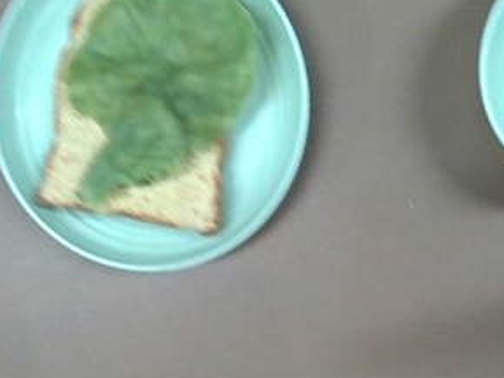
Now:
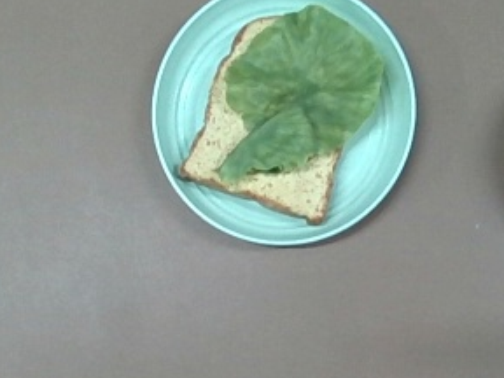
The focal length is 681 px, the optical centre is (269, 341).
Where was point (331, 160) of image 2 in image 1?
[214, 155]
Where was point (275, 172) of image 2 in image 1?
[146, 183]
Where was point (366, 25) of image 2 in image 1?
out of view
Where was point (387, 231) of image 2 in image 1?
[301, 227]
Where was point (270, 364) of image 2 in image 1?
out of view
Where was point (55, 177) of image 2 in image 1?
out of view
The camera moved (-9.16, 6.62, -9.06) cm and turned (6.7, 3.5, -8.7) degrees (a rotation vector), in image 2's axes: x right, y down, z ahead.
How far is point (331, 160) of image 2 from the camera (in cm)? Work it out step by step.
In image 1: (214, 155)
Lens distortion: small
With the camera's turn undone = (214, 155) rotated by (-6.7, -3.5, 8.7) degrees = (196, 228)
Shift in x = 196 - 331 = -135 px
Pixels from centre = 196 - 269 = -73 px
Depth = (focal length * move right - pixels from centre * move ahead) / shift = (681 * (-9.16) - (-73) * (-9.06)) / (-135) = (-6237.96 - 661.38) / (-135) = -6899.34 / (-135) = 51.1 cm
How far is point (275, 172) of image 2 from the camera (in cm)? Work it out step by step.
In image 1: (146, 183)
Lens distortion: small
With the camera's turn undone = (146, 183) rotated by (-6.7, -3.5, 8.7) degrees = (125, 244)
Shift in x = 125 - 275 = -150 px
Pixels from centre = 125 - 269 = -144 px
Depth = (focal length * move right - pixels from centre * move ahead) / shift = (681 * (-9.16) - (-144) * (-9.06)) / (-150) = (-6237.96 - 1304.64) / (-150) = -7542.6 / (-150) = 50.3 cm
